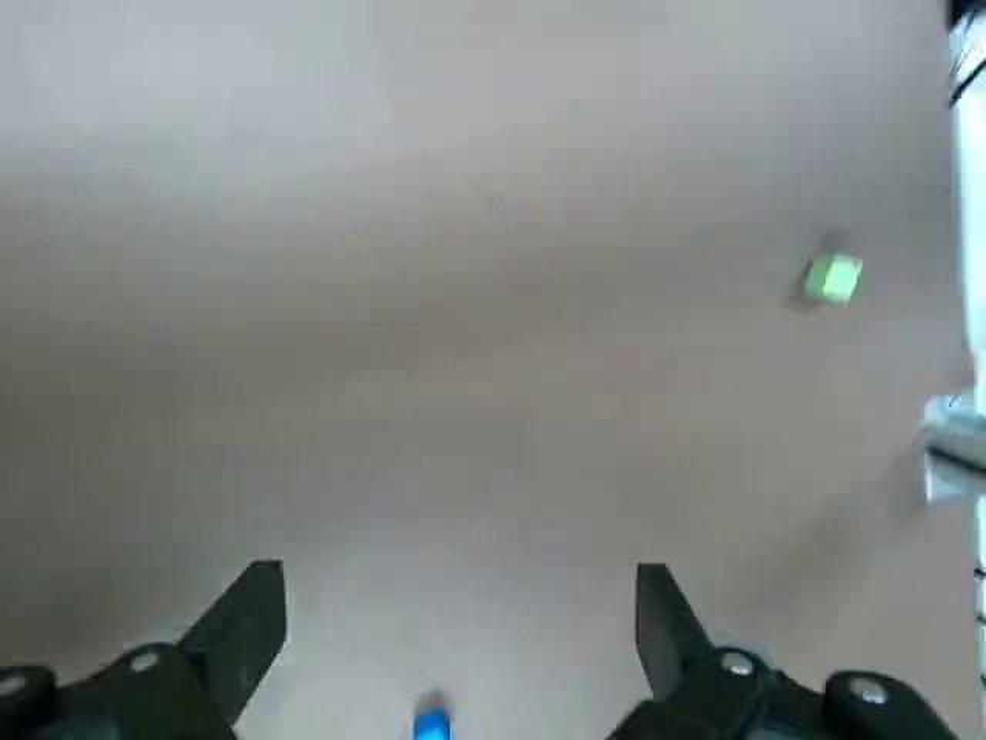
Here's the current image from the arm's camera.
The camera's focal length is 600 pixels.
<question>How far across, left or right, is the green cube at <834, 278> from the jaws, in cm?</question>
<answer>21.8 centimetres right or so.</answer>
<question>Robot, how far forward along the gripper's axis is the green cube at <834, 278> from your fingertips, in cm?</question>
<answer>Close to 23.6 centimetres.</answer>
